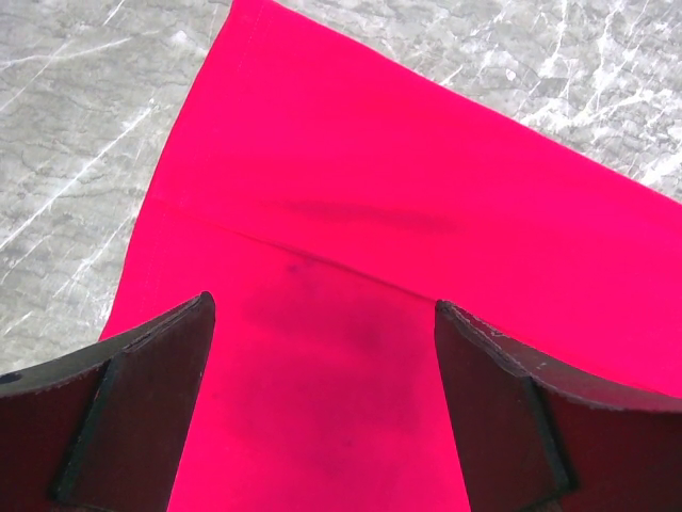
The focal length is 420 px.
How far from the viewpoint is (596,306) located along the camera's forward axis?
0.931 ft

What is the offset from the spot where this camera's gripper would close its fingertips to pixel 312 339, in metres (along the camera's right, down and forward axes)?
(-0.011, 0.032, 0.107)

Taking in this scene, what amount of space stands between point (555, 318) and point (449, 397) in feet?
0.610

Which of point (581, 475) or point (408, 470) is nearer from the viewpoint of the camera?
point (581, 475)

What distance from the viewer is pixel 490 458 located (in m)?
0.094

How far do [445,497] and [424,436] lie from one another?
0.153 feet

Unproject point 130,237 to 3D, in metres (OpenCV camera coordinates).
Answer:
(-0.120, -0.012, 0.237)

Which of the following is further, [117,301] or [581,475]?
[117,301]

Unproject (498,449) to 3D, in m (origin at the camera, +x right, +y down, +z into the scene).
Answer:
(0.034, 0.041, 0.089)

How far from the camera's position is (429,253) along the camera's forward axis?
264 mm

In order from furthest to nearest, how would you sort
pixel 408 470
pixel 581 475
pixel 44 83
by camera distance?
pixel 408 470, pixel 44 83, pixel 581 475

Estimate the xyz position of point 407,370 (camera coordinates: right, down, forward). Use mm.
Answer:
(44, 72, 267)

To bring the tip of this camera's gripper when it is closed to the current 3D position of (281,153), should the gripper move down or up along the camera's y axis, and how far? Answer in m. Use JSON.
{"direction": "up", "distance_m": 0.080}

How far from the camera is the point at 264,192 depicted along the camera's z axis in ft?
0.805

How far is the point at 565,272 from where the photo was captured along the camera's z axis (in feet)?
0.915

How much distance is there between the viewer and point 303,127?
9.73 inches

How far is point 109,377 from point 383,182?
201mm

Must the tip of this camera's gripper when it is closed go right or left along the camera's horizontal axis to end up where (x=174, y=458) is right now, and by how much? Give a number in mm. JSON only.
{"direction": "left", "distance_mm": 41}

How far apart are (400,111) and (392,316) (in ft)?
0.416

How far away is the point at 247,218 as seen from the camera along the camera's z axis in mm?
245

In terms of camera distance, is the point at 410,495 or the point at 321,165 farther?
the point at 410,495

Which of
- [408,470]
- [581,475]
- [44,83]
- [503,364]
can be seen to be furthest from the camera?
[408,470]

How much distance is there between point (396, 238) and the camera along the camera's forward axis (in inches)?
10.23

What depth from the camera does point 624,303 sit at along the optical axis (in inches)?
11.30

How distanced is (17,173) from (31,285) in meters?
0.062

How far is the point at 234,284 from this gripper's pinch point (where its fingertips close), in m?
0.113

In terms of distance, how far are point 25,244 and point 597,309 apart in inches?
14.11
